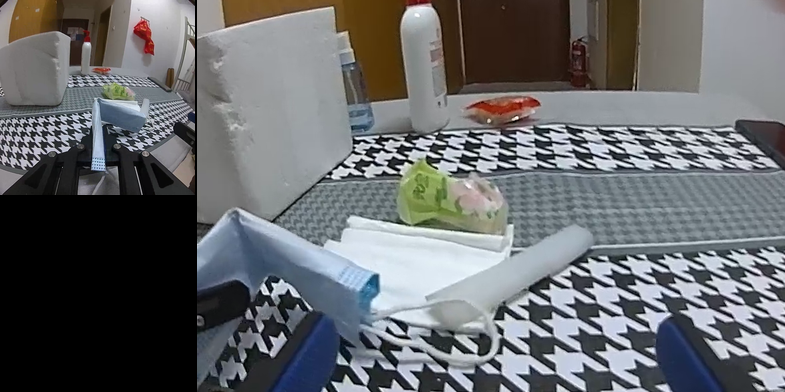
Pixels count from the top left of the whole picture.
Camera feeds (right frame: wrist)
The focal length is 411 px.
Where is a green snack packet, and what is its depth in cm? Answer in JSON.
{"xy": [448, 202], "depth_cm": 26.2}
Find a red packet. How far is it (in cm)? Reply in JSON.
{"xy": [502, 107], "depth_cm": 46.3}
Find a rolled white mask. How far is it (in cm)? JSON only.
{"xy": [529, 268], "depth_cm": 22.5}
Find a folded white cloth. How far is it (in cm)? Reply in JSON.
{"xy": [422, 248], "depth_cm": 25.4}
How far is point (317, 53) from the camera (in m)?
0.345
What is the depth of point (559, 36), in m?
3.697
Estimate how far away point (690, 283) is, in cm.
21.6
